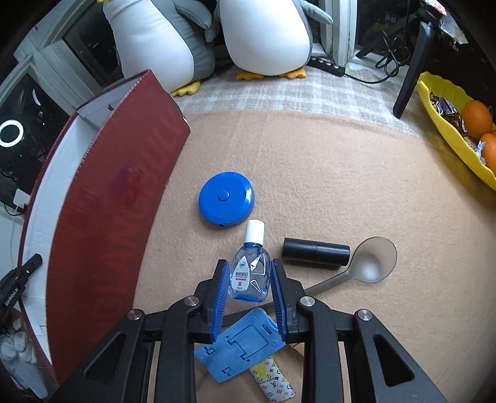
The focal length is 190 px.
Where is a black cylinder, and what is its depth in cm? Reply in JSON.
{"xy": [316, 250], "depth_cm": 13.2}
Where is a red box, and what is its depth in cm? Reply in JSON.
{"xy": [102, 217], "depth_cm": 12.0}
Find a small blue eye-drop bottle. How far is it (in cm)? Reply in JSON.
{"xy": [249, 266], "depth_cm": 11.8}
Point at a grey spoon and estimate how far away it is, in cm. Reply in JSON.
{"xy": [369, 263], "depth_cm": 12.5}
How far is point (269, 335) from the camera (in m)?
0.115
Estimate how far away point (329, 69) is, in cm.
21.5
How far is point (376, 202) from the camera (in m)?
0.146
